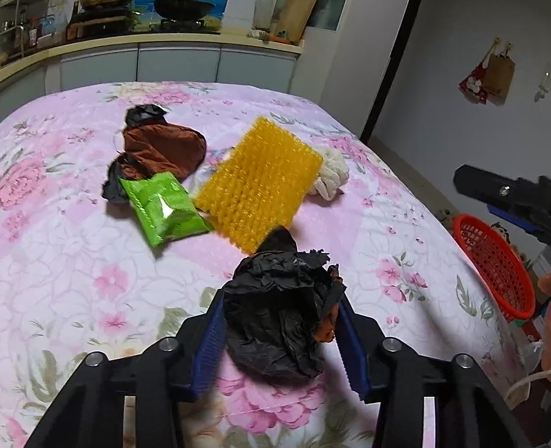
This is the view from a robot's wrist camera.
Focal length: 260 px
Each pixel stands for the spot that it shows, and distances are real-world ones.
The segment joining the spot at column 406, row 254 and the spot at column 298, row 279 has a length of 14.4 centimeters.
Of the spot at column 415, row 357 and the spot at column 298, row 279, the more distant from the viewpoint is the spot at column 298, row 279.
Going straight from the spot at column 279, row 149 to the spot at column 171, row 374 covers 14.0 centimeters.
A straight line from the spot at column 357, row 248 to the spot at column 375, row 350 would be 13.1 centimeters long.
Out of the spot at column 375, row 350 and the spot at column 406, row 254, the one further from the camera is the spot at column 406, row 254.
